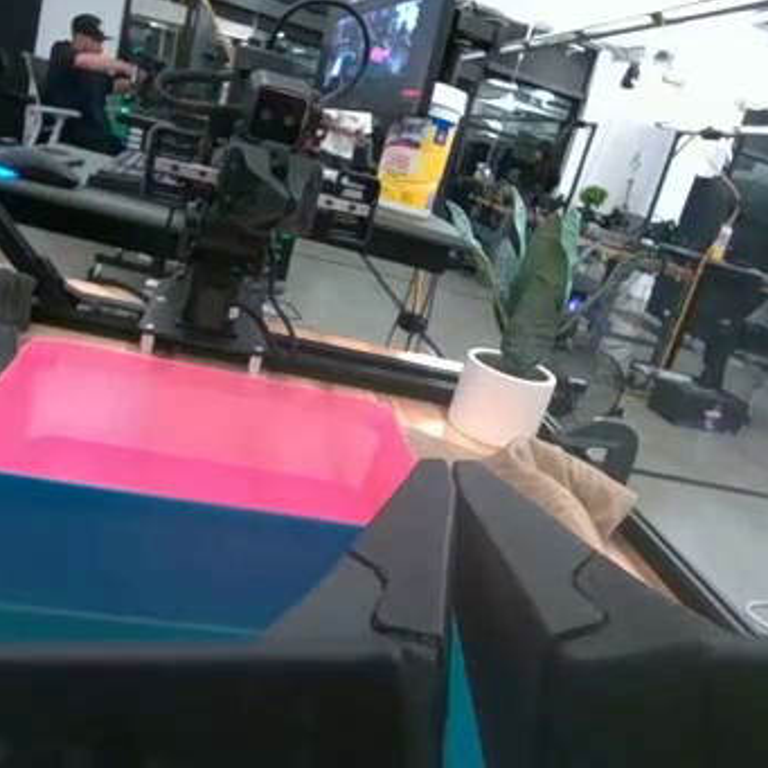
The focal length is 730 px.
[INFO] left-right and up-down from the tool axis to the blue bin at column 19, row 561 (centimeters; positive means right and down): (-18.2, 14.8)
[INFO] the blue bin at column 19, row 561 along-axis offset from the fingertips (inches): 7.5
